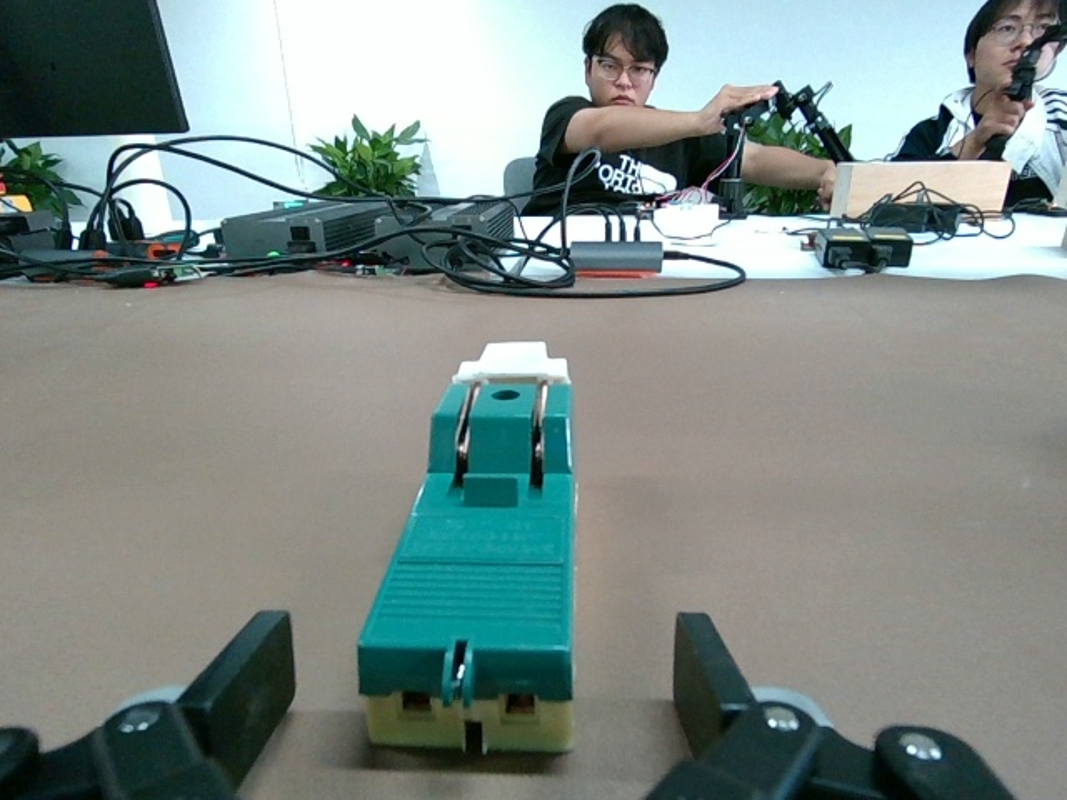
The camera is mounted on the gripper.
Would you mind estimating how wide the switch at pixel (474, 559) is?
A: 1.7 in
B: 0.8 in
A
